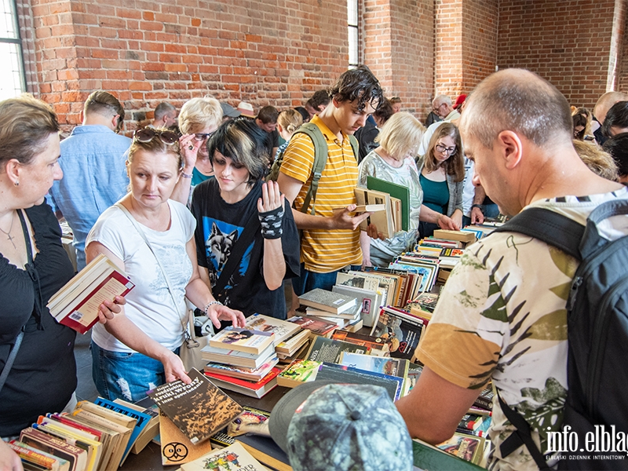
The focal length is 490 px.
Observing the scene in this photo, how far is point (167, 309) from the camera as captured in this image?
6.43 feet

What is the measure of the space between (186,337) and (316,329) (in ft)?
1.79

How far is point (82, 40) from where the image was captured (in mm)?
4071

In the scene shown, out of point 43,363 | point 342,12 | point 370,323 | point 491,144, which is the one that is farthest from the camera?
point 342,12

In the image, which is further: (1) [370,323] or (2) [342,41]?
(2) [342,41]

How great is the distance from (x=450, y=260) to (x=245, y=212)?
1440 millimetres

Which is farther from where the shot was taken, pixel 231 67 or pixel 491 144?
pixel 231 67

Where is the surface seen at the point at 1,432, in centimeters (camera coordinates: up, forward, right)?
(-61, 153, -97)

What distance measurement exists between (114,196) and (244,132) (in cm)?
159

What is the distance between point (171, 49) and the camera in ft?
15.8

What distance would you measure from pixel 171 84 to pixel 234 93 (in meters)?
0.87

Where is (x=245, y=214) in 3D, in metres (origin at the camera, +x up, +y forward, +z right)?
(0.09, 2.18, -0.31)

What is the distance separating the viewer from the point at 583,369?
2.88 ft

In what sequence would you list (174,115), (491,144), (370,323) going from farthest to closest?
1. (174,115)
2. (370,323)
3. (491,144)

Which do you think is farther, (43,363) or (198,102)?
(198,102)

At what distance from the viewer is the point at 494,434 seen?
1097mm

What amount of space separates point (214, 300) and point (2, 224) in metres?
0.83

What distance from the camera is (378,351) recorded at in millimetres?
1863

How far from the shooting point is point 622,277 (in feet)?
2.77

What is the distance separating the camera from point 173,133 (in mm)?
2006

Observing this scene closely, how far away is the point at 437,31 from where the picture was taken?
9329 mm

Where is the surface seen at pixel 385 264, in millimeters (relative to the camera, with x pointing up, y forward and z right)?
(-209, 3470, 503)

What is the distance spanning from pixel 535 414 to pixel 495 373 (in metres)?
0.11
